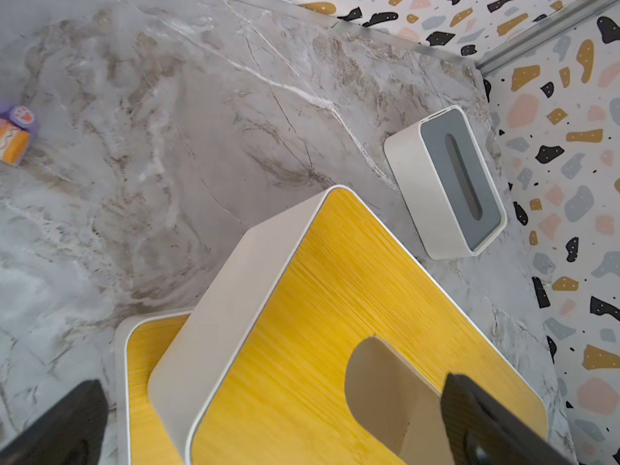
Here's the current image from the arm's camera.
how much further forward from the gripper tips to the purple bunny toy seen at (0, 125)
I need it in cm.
About 16.7 cm

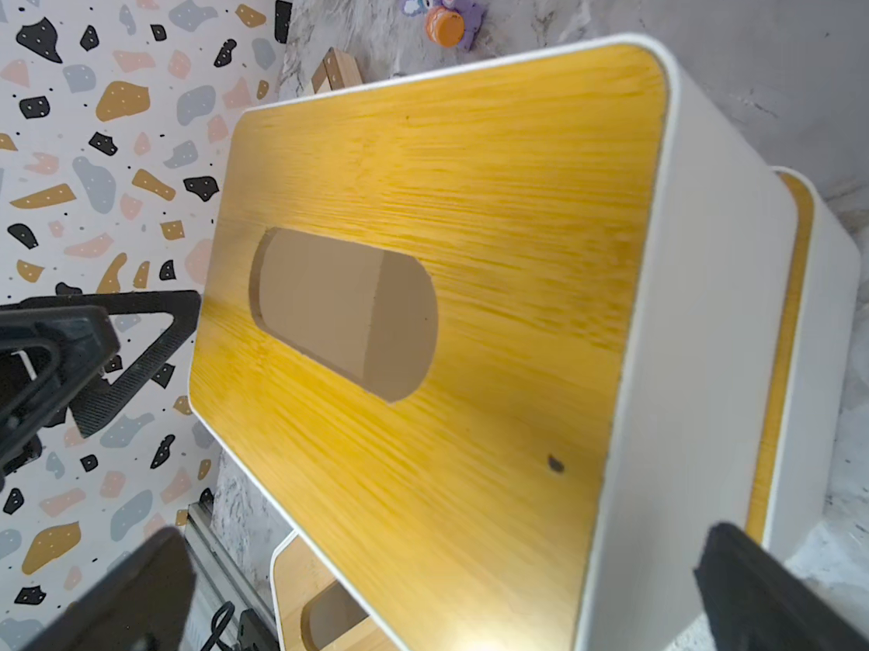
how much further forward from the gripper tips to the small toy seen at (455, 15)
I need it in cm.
About 36.5 cm

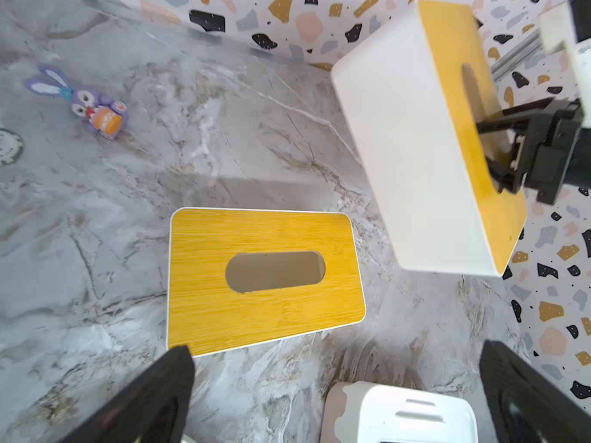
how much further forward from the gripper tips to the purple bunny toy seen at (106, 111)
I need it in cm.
About 27.6 cm

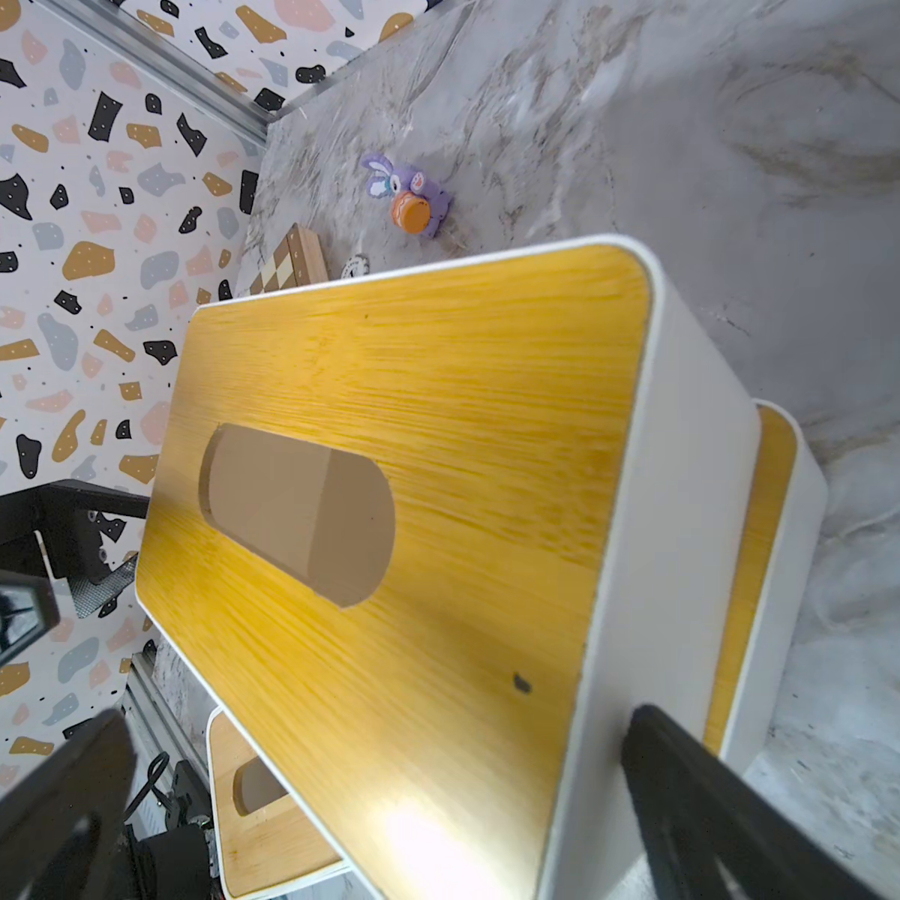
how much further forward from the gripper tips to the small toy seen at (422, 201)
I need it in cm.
About 35.2 cm

